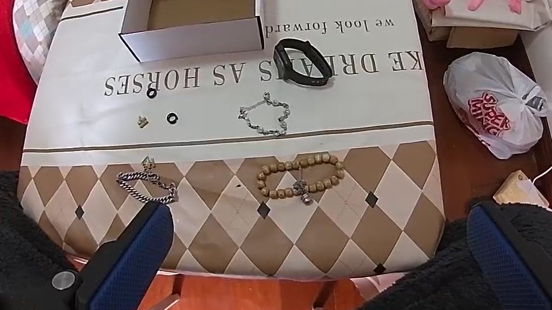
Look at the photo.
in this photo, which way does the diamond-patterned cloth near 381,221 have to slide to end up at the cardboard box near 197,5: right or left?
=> Left
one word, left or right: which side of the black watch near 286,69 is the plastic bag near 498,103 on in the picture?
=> Right
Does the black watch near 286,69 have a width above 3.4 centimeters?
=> Yes
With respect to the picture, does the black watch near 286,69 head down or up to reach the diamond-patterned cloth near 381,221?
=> Down
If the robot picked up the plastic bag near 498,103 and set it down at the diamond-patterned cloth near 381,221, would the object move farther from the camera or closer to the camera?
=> Closer
